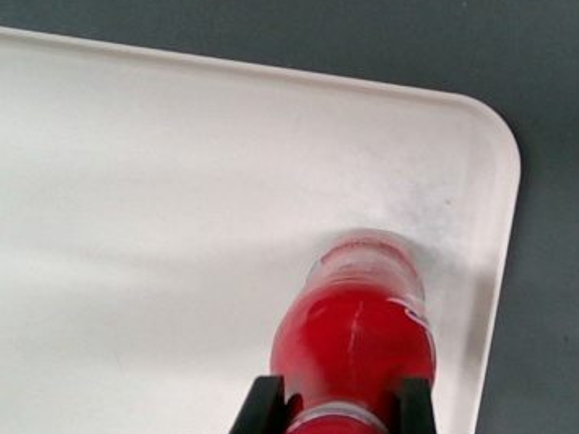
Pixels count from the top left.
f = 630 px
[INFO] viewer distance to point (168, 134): 32 cm
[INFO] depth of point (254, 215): 31 cm
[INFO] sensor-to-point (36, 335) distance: 34 cm
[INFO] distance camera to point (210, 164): 31 cm
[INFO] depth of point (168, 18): 31 cm
